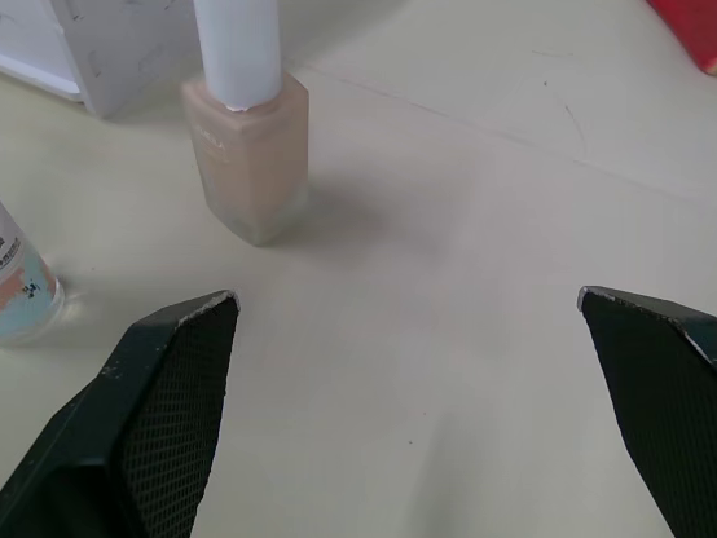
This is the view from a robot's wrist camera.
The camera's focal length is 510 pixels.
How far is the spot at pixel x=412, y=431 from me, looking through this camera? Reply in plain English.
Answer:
The depth is 172 mm.
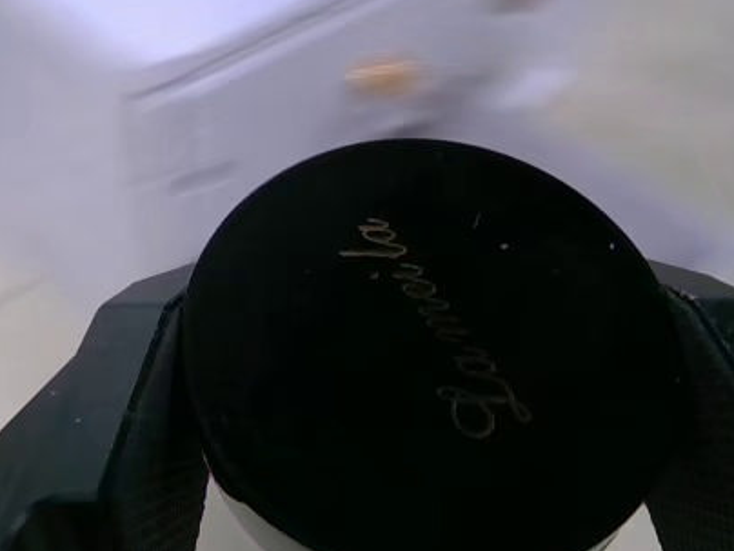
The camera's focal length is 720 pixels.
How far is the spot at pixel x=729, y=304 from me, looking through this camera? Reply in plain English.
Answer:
The depth is 75 mm.
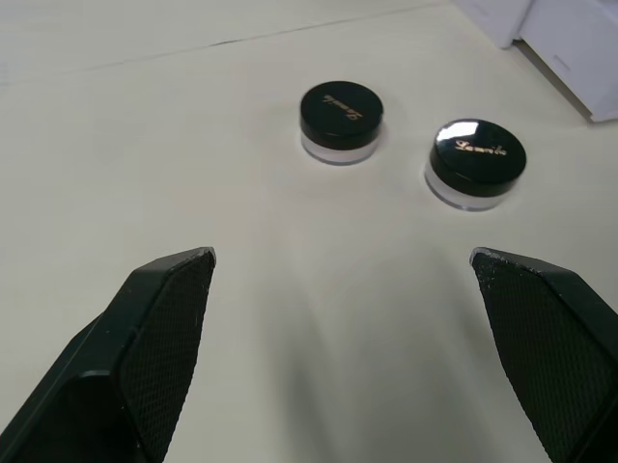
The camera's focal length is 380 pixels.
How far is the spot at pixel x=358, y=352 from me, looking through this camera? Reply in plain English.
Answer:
The depth is 173 mm.
